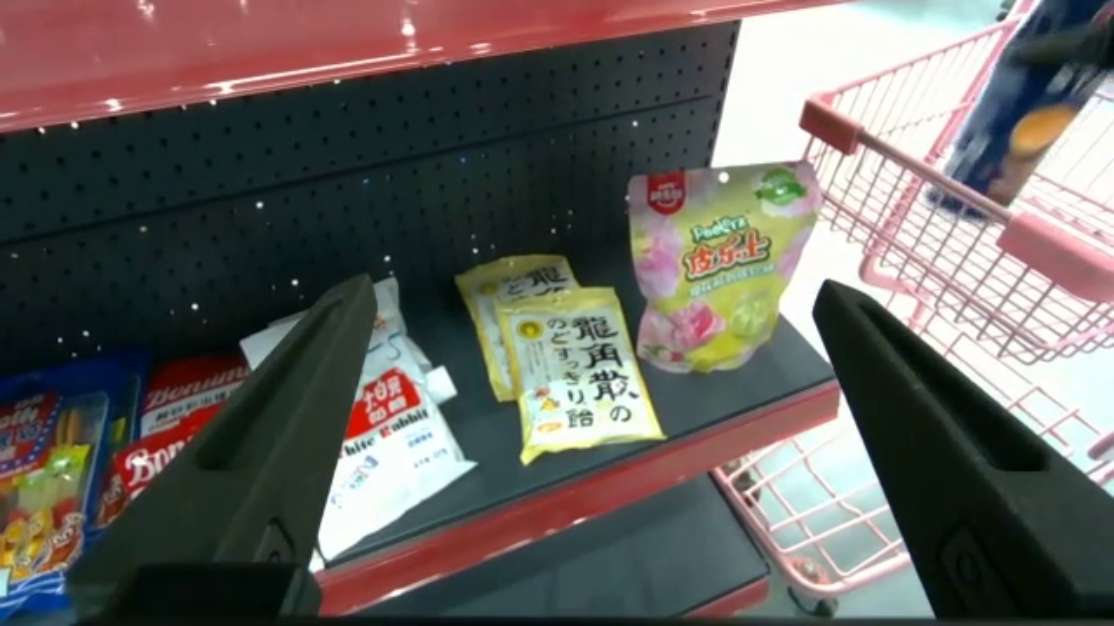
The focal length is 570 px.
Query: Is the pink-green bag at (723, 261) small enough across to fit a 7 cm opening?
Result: No
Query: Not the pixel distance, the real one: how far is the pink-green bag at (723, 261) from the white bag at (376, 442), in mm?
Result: Approx. 345 mm
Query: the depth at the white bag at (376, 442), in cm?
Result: Approx. 49.1 cm
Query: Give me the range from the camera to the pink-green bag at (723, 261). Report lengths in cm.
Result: Approx. 51.7 cm
